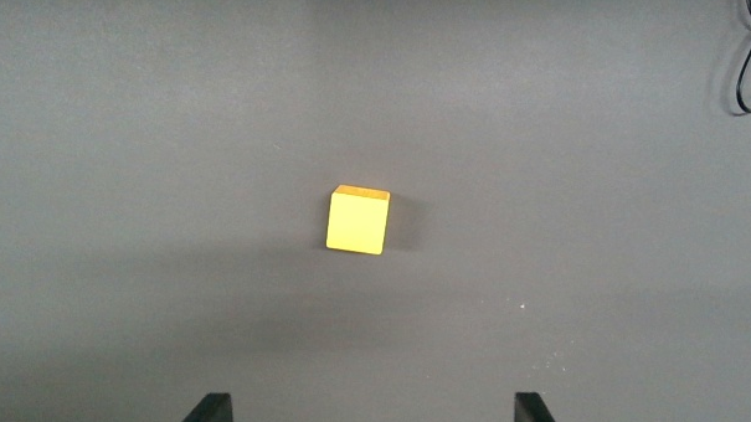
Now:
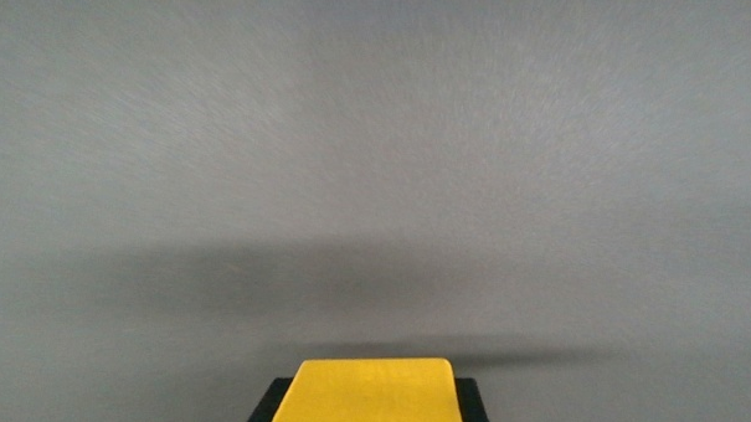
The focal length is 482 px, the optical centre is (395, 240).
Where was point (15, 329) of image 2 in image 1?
[170, 172]
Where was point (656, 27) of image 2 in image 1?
[458, 44]
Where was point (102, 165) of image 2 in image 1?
[215, 96]
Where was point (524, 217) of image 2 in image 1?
[402, 125]
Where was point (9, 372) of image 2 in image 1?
[166, 193]
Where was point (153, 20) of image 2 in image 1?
[241, 31]
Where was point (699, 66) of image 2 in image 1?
[476, 61]
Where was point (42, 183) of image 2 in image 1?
[187, 103]
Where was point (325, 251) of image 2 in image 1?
[315, 138]
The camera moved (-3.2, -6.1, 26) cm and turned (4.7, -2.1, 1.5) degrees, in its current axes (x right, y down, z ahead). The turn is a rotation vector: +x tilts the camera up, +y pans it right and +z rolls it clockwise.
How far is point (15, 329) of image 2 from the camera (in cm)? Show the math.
In image 1: (170, 172)
Lens distortion: small
With the camera's turn undone = (170, 172) rotated by (-4.7, 2.1, -1.5) degrees = (192, 218)
Shift in x = 192 - 15 = 177 px
Pixels from centre = 192 - 395 = -203 px
Depth = (focal length * move right - pixels from centre * move ahead) / shift = (482 * (-3.2) - (-203) * 26) / 177 = (-1542.4 - (-5278)) / 177 = 3735.6 / 177 = 21.1 cm
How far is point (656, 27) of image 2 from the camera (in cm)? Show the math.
In image 1: (458, 44)
Lens distortion: small
With the camera's turn undone = (458, 44) rotated by (-4.7, 2.1, -1.5) degrees = (469, 86)
Shift in x = 469 - 656 = -187 px
Pixels from centre = 469 - 395 = 74 px
Depth = (focal length * move right - pixels from centre * move ahead) / shift = (482 * (-3.2) - 74 * 26) / (-187) = (-1542.4 - 1924) / (-187) = -3466.4 / (-187) = 18.5 cm
